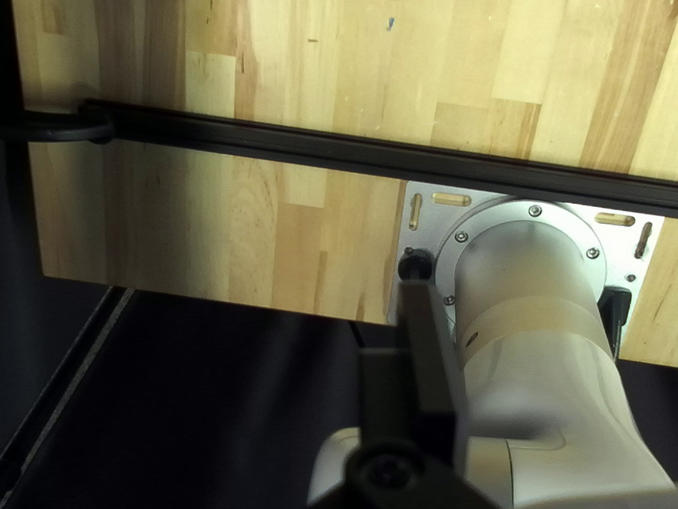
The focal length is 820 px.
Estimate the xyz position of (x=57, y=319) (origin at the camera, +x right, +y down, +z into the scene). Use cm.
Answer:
(-31.5, 7.3, 90.4)

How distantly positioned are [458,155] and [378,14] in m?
0.111

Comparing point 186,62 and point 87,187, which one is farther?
point 87,187

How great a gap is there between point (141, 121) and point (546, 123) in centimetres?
28.4

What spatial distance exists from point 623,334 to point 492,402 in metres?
0.259

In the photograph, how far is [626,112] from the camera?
559 mm

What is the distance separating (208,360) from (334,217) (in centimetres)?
44.5

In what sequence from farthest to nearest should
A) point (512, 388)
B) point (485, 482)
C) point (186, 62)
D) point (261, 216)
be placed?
point (261, 216)
point (186, 62)
point (512, 388)
point (485, 482)

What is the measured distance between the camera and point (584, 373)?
0.417 m

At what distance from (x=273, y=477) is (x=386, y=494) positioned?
0.820 meters

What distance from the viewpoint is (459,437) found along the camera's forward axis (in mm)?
108

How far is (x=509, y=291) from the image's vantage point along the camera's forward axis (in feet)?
1.612

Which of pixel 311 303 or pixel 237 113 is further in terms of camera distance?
pixel 311 303

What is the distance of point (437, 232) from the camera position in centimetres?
61.0

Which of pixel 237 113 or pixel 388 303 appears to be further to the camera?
pixel 388 303

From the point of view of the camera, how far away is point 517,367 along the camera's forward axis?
433 millimetres

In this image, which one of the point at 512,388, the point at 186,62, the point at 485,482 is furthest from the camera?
the point at 186,62

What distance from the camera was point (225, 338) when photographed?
3.400ft

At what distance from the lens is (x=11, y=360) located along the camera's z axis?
2.653 ft

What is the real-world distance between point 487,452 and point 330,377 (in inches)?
25.57

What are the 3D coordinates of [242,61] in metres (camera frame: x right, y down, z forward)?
(-0.067, -0.132, 0.572)

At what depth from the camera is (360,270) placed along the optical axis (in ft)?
2.105

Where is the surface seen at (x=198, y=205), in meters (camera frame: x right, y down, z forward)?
(-0.108, -0.037, 0.629)
